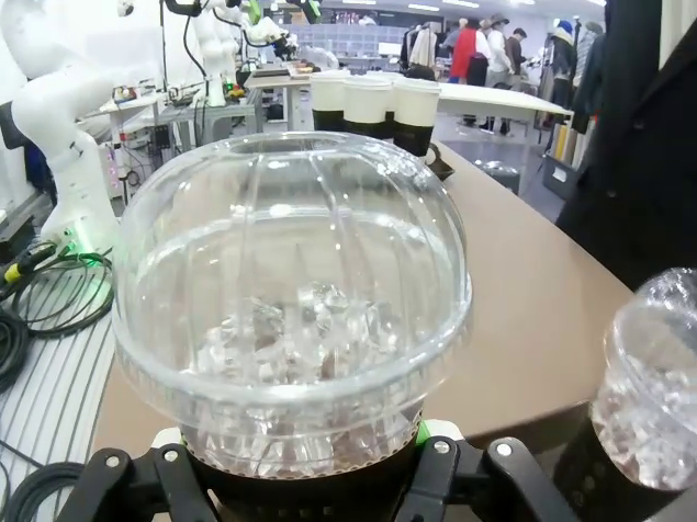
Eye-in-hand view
Which of the two, the surface at <195, 234> or the surface at <192, 128>, is further from the camera? Farther: the surface at <192, 128>
Which of these two is further from the camera: the held cup seen at <293, 316>, the surface at <115, 18>? The surface at <115, 18> is farther.
Please verify whether the lens is less than 4 m from the surface at <211, 121>. Return a boolean. True
Tell me which of the surface at <401, 386> and the surface at <29, 89> sits nearer to the lens. The surface at <401, 386> is closer.
Please estimate how far the held cup seen at <293, 316> lies from the surface at <192, 128>. The distance is about 2.52 m.
What distance is the surface at <528, 195> from the camera at? Depth: 3.11 m.
Length of the straight line joining the surface at <29, 89> and the surface at <401, 386>? About 0.78 m apart.
